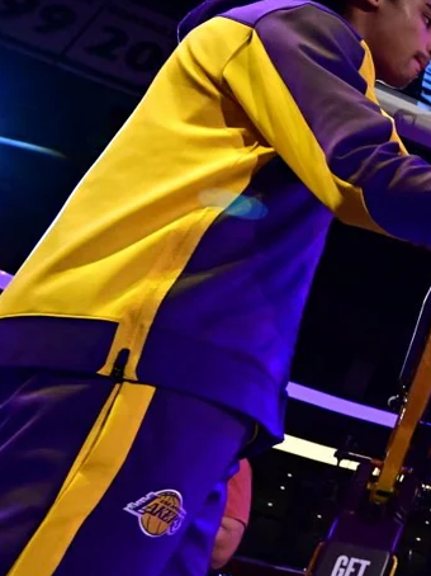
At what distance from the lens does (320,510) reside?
17.7 metres

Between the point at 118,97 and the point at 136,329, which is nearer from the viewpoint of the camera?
the point at 136,329

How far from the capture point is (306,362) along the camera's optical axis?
15448 mm

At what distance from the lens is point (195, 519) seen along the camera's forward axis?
3.37 feet

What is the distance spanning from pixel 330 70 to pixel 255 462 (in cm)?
1559

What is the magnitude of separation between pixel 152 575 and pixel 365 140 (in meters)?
0.66

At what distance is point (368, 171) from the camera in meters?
1.03

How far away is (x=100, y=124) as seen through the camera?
1141cm

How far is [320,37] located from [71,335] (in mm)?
624

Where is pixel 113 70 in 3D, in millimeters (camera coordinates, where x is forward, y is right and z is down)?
(7786, -1015, -2167)

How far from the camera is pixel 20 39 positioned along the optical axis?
7.87m

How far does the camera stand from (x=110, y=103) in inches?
413

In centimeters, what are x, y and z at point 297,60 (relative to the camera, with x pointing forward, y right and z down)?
(117, 13, -35)

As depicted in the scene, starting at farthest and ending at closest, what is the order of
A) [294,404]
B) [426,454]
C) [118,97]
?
[294,404], [118,97], [426,454]

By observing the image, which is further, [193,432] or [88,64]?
[88,64]

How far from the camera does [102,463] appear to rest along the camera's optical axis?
3.02 feet

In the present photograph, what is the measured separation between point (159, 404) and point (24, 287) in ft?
0.94

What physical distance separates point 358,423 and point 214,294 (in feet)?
46.3

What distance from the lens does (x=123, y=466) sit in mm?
927

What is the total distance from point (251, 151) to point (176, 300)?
0.31 meters

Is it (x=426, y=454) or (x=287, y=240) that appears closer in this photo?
(x=287, y=240)

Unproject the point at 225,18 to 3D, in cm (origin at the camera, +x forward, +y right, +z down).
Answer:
(133, 2, -46)

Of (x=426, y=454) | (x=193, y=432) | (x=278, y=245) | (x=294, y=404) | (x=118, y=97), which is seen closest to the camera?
(x=193, y=432)
